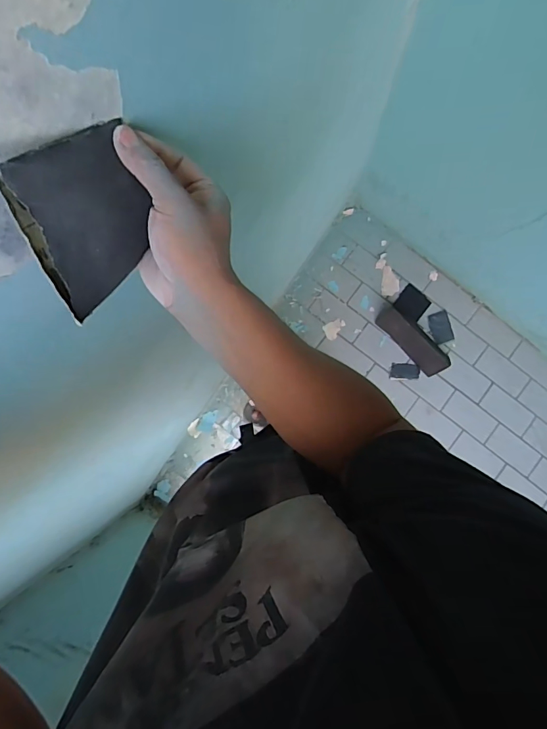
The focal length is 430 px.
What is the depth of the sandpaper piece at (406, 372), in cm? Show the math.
Endpoints: (389, 370), (420, 372)
Actual span ≈ 11.4 cm
Span in pixels = √((420 - 389)² + (372 - 370)²) = 31 px
Depth = focal length · actual span / span in pixels = 430 · 11.4 / 31 = 158.1 cm
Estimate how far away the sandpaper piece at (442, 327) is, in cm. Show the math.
Endpoints: (435, 312), (445, 343)
Actual span ≈ 12.0 cm
Span in pixels = √((445 - 435)² + (343 - 312)²) = 33 px
Depth = focal length · actual span / span in pixels = 430 · 12.0 / 33 = 156.4 cm
